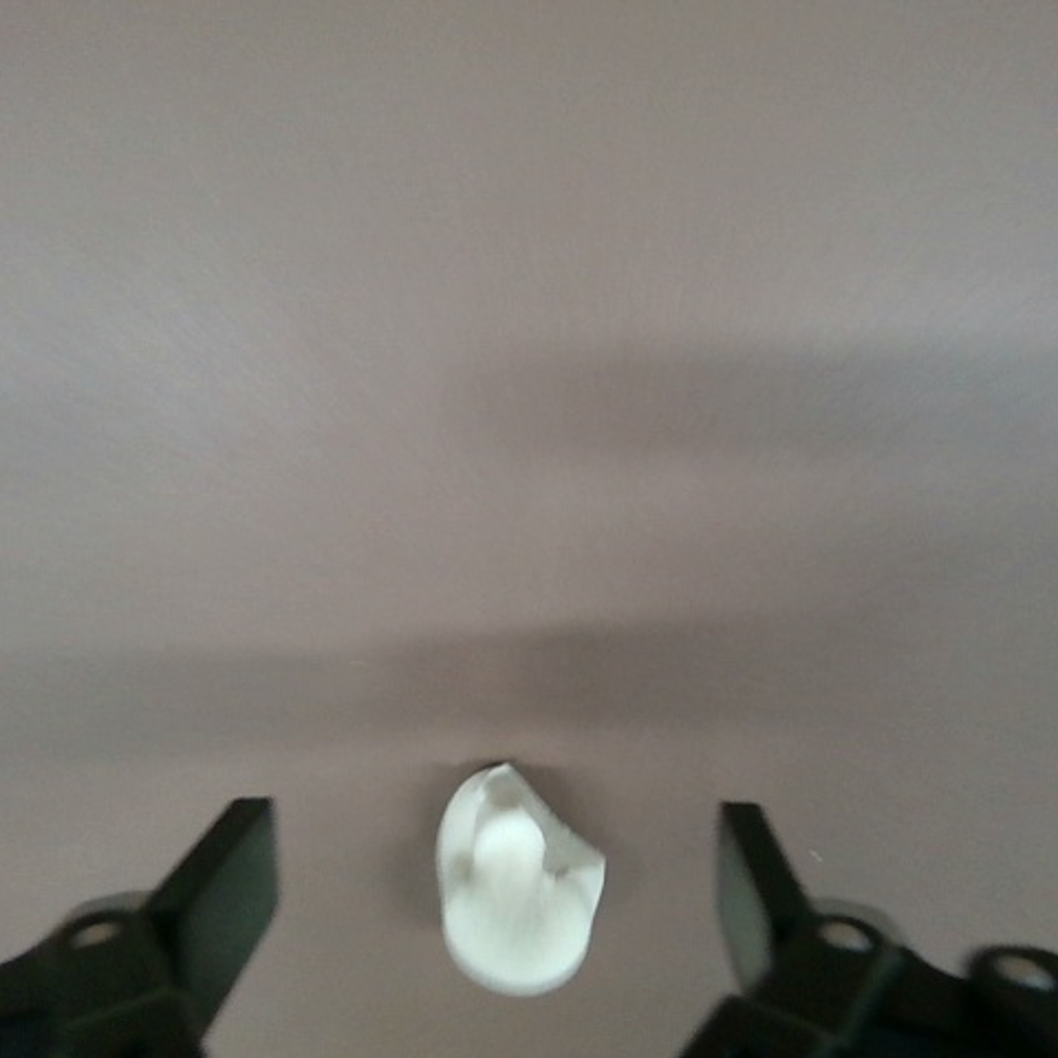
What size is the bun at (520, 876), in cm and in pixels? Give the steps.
True span ≈ 6.0 cm
Opposite edges: (520, 779), (520, 995)
Span in pixels = 995 − 779 = 216 px
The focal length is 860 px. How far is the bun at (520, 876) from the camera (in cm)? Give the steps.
Depth = focal length × true span / span in pixels = 860 × 6.0 / 216 = 23.9 cm
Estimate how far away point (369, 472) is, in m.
0.238
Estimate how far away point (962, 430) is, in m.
0.253
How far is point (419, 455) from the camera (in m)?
0.239
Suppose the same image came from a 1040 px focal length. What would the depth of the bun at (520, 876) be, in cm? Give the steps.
Depth = focal length × true span / span in pixels = 1040 × 6.0 / 216 = 28.9 cm
